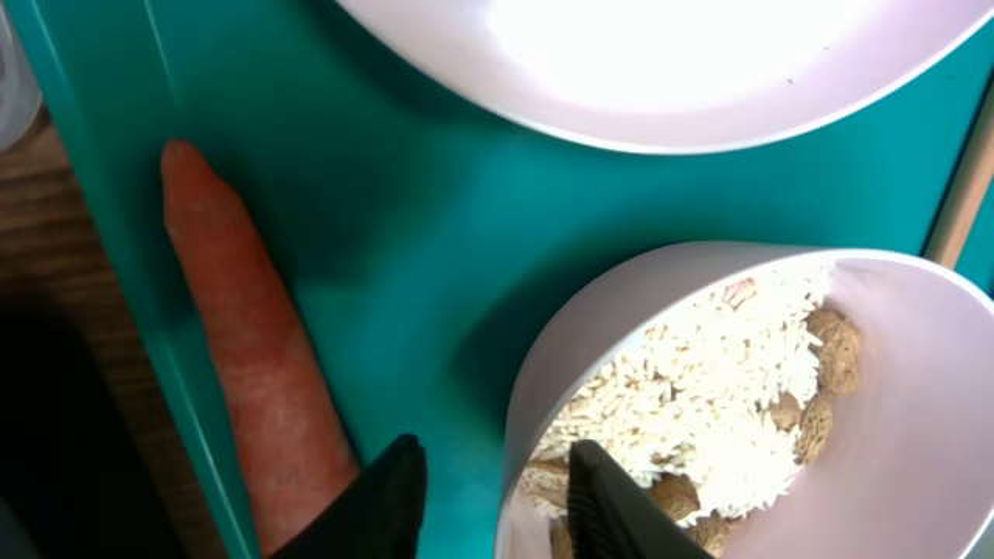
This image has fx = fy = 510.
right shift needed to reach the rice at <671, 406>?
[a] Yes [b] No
[a] Yes
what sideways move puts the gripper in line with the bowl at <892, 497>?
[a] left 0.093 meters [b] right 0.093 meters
[b] right 0.093 meters
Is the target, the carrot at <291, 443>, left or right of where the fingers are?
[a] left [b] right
[a] left
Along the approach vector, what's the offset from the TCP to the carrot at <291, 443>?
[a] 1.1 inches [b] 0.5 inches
[b] 0.5 inches
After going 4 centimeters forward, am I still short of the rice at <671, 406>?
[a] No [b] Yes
[a] No
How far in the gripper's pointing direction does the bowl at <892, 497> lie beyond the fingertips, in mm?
12 millimeters
